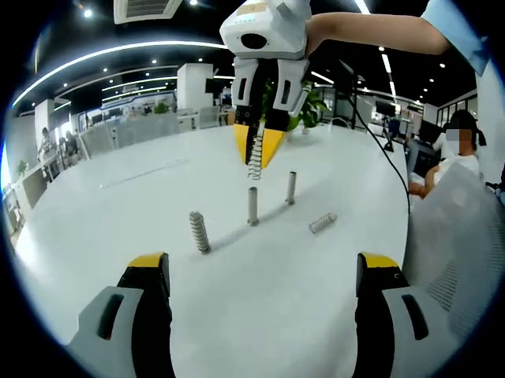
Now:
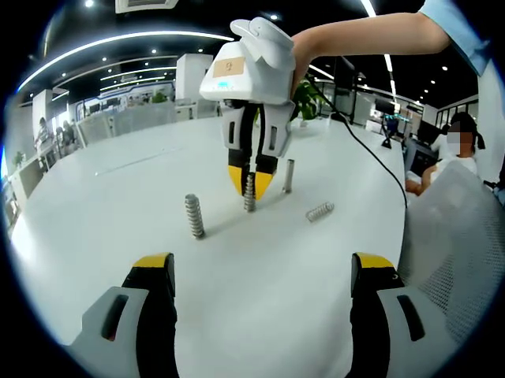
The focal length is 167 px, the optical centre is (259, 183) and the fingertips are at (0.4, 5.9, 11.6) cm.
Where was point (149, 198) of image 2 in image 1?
[154, 213]
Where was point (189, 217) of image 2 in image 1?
[194, 233]
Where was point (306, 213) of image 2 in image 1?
[309, 225]
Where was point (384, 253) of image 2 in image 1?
[389, 254]
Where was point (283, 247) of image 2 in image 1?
[287, 259]
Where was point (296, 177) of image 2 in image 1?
[298, 189]
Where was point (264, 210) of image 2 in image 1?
[268, 223]
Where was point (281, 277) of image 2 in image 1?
[285, 288]
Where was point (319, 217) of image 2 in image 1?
[322, 228]
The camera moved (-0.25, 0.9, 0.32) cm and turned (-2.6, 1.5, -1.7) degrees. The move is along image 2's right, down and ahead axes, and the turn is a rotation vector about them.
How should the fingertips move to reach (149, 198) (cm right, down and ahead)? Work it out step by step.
Same point in image 1: (154, 213)
Lens distortion: too large to triangulate
Depth by eye ≈ 24.7 cm
Right of the camera ≈ -19.2 cm
Down from the camera ≈ 2.6 cm
From the fingertips = (right, down, depth) - fingertips = (-19.2, 2.6, 24.7) - (0.4, 5.9, 11.6) = (-19.6, -3.3, 13.1) cm
Between the fingers? no
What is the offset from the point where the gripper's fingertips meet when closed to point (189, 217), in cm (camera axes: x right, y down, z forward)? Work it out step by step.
Same point in image 1: (194, 233)
Lens distortion: small
Corrected for the turn = (194, 233) rotated by (2.6, -1.5, 1.7) degrees = (188, 223)
Shift in y = 223 - 217 = 6 px, too small to triangulate
Depth by eye ≈ 17.0 cm
Right of the camera ≈ -7.6 cm
Down from the camera ≈ 3.8 cm
From the fingertips = (right, down, depth) - fingertips = (-7.6, 3.8, 17.0) - (0.4, 5.9, 11.6) = (-8.0, -2.1, 5.4) cm
Between the fingers? no
